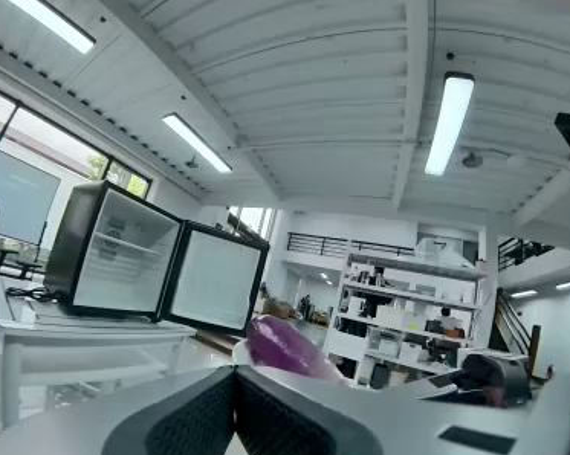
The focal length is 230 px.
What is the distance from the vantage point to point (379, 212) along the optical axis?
388.6cm

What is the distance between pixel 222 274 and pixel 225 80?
2108 millimetres

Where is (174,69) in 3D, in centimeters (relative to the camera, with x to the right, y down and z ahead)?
(-96.5, -156.5, 185.1)

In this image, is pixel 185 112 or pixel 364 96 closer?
pixel 364 96

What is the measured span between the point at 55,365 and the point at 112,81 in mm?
3051

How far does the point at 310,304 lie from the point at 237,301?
3.927 metres

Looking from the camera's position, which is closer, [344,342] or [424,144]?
[344,342]

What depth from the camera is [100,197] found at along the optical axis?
62.8 cm

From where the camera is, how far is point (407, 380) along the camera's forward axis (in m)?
2.490

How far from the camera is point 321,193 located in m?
4.248

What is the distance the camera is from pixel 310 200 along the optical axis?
14.147 feet

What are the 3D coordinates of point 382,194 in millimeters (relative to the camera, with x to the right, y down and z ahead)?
(1613, -550, 3837)

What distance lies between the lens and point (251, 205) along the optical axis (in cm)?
447.4

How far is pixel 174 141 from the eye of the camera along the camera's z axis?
3.306 metres

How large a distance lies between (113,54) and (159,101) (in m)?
0.802

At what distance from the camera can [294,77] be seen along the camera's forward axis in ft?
6.732

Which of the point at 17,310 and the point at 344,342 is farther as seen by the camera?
the point at 344,342
